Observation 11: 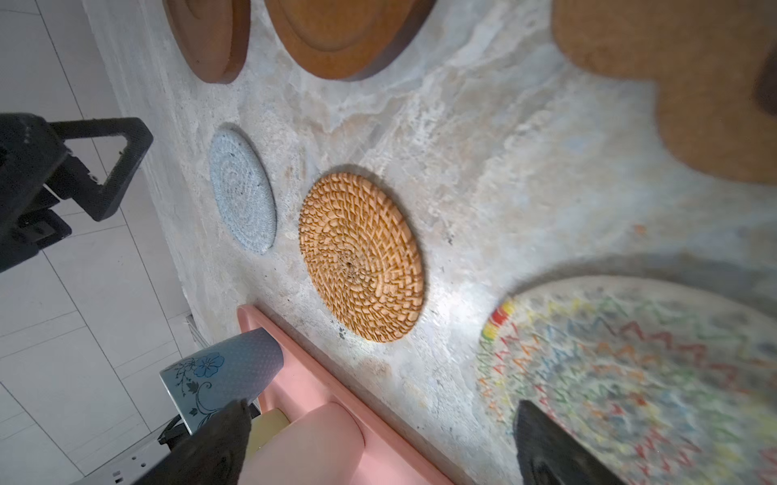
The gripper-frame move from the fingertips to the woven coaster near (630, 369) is 9.0 cm to the right, 1.4 cm up and 0.6 cm forward.
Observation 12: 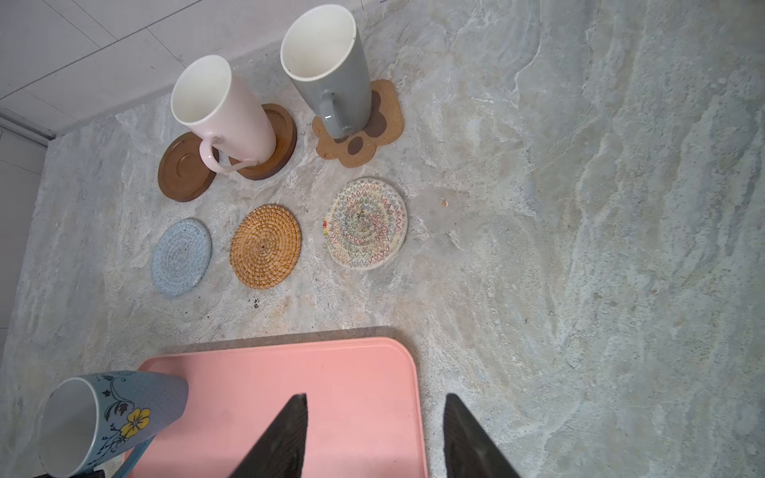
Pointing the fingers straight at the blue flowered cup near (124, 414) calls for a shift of 24.0 cm to the left and 16.1 cm down.
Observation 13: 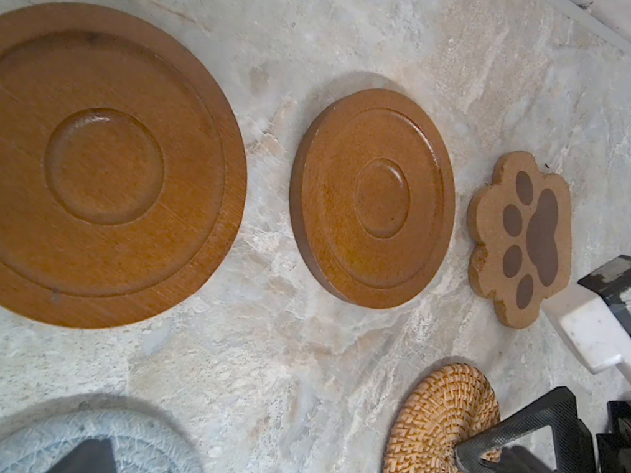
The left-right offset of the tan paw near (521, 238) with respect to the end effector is 15.8 cm to the right.
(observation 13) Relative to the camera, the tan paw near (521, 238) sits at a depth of 30.2 cm.
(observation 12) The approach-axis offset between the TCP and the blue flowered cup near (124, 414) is 11.4 cm.
